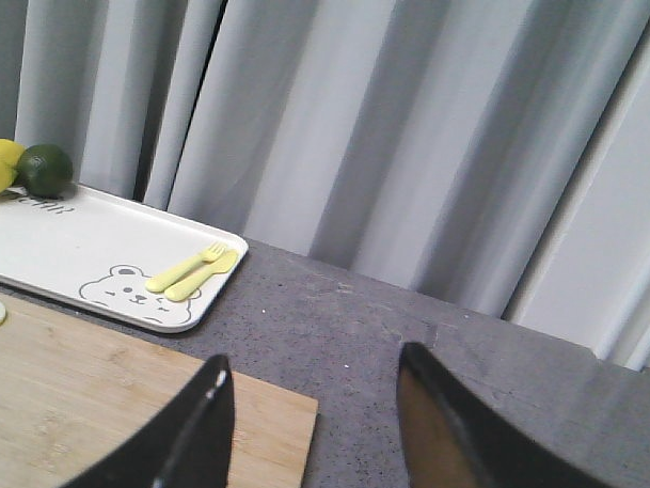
Measured from the fingertips, the wooden cutting board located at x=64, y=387 is 33.9 centimeters away.
